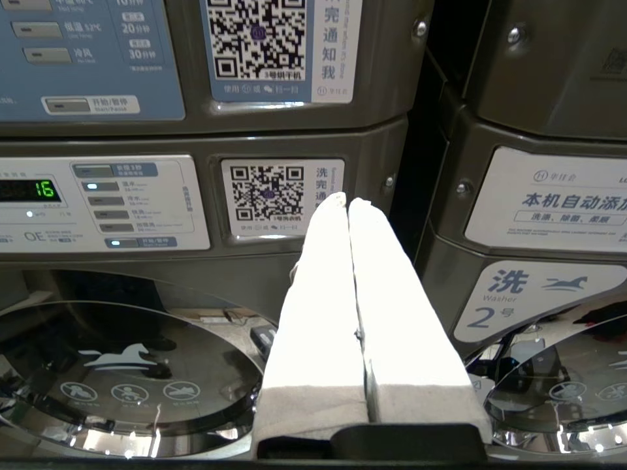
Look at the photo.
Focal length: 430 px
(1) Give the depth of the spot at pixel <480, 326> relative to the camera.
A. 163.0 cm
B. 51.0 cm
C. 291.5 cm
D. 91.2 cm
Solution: B
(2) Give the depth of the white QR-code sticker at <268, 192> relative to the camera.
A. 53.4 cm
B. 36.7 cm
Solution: B
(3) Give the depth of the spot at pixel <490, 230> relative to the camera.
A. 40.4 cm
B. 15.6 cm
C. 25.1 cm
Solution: A
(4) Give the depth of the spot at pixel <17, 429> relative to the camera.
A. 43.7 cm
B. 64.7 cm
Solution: B
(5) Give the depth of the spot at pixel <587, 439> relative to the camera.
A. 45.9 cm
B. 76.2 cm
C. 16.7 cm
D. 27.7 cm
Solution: B
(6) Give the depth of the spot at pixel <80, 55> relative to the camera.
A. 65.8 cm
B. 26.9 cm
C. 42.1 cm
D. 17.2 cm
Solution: B
